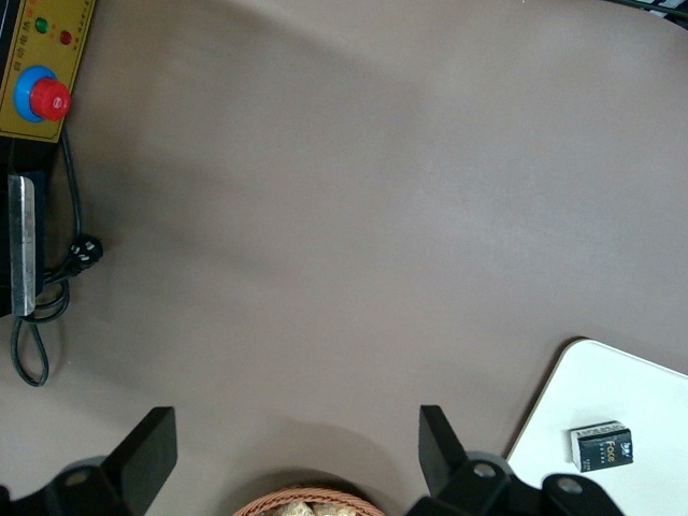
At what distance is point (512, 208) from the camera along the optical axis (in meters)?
0.503

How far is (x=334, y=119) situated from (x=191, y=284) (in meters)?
0.272

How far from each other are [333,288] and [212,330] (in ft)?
0.553

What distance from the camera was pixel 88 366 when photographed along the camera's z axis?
1.840 feet

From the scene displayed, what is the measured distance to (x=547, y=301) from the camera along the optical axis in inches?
20.49

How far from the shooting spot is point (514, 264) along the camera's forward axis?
1.689 feet

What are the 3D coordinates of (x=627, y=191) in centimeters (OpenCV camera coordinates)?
(33.6, -8.6, 49.6)

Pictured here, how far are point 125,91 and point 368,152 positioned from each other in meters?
0.298

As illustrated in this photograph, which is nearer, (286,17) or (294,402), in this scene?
(286,17)

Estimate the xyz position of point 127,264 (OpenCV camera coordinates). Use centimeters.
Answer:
(-28.1, 0.2, 53.1)

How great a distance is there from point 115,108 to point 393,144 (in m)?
0.337

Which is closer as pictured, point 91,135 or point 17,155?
point 17,155

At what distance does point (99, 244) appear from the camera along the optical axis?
20.17 inches

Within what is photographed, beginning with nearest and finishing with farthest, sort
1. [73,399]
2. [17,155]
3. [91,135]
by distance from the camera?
[17,155] < [91,135] < [73,399]

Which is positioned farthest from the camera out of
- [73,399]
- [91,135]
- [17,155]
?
[73,399]

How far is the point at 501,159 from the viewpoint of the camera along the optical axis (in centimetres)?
49.4

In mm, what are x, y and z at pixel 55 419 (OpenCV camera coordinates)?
(-407, 218, 579)

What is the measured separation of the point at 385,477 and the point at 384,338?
200 mm

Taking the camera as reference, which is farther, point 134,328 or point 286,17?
point 134,328

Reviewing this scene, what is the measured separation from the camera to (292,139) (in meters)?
0.498

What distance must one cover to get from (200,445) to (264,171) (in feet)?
1.252

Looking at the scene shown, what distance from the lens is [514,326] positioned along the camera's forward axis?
1.730 feet

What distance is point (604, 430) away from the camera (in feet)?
1.742
